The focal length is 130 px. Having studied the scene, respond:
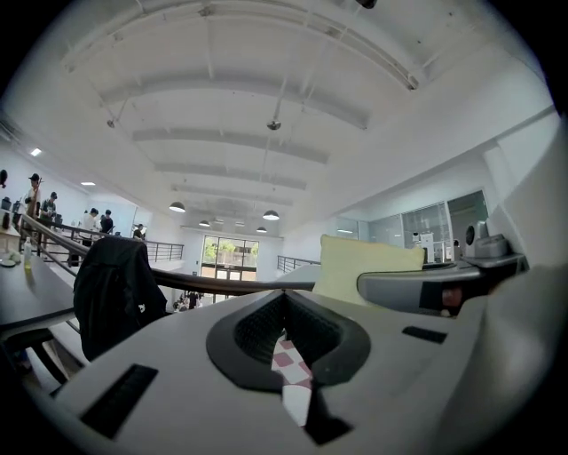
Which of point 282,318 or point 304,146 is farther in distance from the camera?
point 304,146

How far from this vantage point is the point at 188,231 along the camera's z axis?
5.560 metres

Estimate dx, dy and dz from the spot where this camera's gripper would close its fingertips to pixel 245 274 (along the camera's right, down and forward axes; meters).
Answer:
(-1.786, 2.231, 5.867)

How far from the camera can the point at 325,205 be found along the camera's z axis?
3298 millimetres

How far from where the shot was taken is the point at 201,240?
563.8 cm

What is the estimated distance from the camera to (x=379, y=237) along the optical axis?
11.458 feet

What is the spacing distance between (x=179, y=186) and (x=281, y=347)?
219.40 inches

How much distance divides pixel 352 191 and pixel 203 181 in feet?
14.700

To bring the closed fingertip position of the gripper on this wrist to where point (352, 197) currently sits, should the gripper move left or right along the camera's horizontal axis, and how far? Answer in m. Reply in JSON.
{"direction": "right", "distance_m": 1.326}

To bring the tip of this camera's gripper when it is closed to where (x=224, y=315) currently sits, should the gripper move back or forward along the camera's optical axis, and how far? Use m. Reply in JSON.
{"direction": "back", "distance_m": 0.052}

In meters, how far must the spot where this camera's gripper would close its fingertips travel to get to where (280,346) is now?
0.626

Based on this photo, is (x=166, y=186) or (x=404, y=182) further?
(x=166, y=186)

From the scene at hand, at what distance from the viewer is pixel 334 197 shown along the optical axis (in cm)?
297.2

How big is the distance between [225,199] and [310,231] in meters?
3.402

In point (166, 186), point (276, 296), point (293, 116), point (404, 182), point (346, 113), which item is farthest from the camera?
point (166, 186)

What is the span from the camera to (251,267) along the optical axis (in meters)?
6.065

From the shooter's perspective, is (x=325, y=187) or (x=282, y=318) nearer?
(x=282, y=318)

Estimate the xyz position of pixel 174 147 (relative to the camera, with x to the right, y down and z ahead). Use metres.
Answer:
(-2.901, -2.079, 2.686)

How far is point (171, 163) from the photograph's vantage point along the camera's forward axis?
3240 mm

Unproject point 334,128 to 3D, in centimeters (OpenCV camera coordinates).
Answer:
(101.8, -194.6, 223.4)

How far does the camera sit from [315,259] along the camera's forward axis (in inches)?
144.59

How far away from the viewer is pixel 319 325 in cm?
6.1

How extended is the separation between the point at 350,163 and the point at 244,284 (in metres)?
2.914

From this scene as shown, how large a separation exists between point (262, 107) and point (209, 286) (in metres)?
2.830

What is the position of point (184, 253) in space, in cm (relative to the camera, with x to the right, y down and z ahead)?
(-468.2, 132.6, 543.0)

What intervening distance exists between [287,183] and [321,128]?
2.095 metres

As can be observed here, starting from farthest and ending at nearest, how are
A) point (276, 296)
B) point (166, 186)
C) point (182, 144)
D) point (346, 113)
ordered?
point (166, 186) → point (182, 144) → point (346, 113) → point (276, 296)
